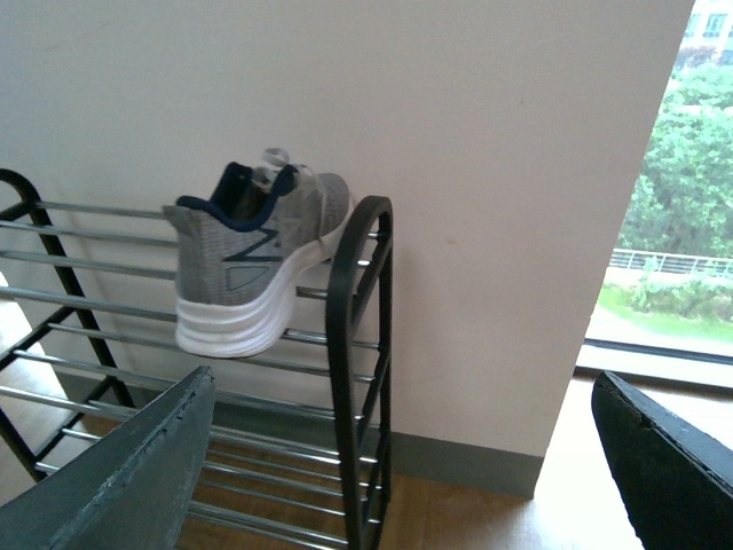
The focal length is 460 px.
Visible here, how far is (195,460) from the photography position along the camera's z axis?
9.0 cm

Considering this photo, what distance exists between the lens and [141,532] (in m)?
0.073

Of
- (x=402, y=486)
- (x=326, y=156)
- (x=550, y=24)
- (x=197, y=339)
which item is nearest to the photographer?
(x=197, y=339)

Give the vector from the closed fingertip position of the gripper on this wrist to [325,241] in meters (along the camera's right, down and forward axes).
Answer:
(-0.047, -0.060, 0.335)

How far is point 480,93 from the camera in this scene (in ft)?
1.498

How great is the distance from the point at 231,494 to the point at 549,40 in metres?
0.807

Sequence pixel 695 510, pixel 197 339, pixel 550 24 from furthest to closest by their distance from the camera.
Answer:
pixel 550 24 → pixel 197 339 → pixel 695 510

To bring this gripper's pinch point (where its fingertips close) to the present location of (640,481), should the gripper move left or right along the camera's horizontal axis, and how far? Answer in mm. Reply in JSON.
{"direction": "right", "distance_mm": 43}

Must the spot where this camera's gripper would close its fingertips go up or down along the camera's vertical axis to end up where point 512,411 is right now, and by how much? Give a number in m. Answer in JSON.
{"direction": "down", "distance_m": 0.175}

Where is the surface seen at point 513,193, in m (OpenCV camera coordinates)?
(0.163, -0.097, 0.504)

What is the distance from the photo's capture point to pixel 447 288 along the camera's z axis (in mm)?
576

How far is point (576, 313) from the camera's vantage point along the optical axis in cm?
57.3

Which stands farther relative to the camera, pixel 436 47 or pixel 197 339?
pixel 436 47

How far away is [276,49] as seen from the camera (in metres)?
0.474

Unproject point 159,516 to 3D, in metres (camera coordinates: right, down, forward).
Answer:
(-0.036, 0.041, 0.078)

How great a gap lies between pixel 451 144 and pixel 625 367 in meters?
0.841

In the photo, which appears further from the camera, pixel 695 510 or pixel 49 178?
pixel 49 178

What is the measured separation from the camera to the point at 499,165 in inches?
19.32

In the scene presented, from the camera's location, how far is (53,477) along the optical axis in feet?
0.213

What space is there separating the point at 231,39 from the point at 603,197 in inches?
17.05

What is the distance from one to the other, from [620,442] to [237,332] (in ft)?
0.922

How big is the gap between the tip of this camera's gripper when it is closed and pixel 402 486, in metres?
0.807

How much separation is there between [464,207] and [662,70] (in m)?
0.223

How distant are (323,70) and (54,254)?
446 millimetres

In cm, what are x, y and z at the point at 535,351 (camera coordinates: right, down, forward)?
(22.7, 9.5, 61.2)

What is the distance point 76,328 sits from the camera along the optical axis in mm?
691
